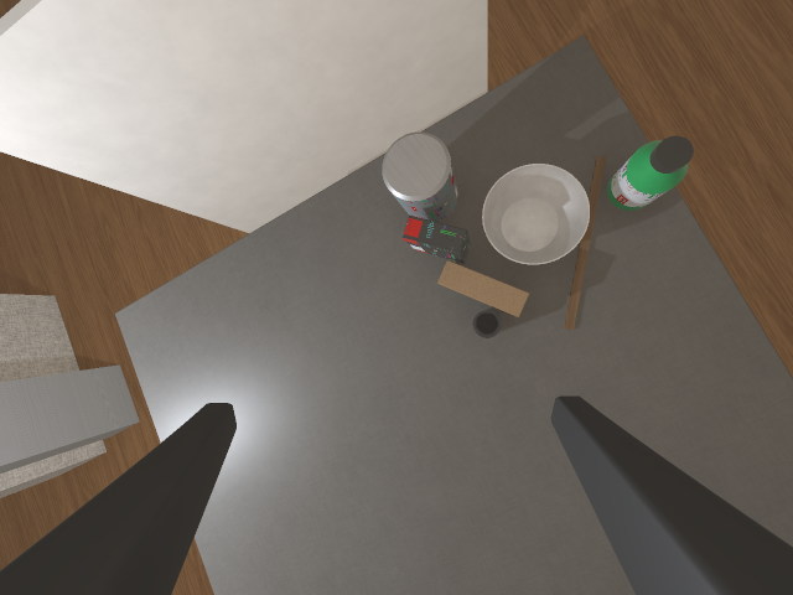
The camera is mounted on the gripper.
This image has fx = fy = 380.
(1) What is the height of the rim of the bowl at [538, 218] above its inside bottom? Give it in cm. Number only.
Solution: 5.1
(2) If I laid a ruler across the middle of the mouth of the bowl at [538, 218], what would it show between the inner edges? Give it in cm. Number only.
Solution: 10.9
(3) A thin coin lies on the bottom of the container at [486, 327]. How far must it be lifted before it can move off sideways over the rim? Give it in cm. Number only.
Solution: 3.2
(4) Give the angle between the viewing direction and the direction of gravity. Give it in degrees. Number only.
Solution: 14
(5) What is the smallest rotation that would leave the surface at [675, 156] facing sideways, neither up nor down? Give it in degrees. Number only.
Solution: 90
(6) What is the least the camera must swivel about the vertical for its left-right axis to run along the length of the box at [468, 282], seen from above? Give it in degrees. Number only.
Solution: 24
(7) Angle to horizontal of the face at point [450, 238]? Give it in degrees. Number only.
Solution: 0
